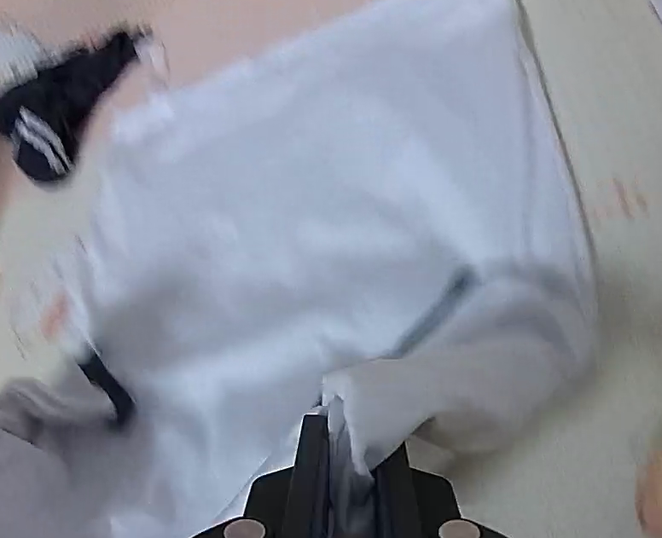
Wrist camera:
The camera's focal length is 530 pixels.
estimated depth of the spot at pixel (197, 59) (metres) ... 0.403
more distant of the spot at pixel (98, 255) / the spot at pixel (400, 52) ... spot at pixel (98, 255)
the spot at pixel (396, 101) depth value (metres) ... 0.267
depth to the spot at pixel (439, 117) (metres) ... 0.250
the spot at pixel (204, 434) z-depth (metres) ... 0.242
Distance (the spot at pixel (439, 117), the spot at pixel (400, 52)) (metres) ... 0.062
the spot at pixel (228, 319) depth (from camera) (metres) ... 0.257
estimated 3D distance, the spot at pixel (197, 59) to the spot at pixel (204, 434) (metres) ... 0.306
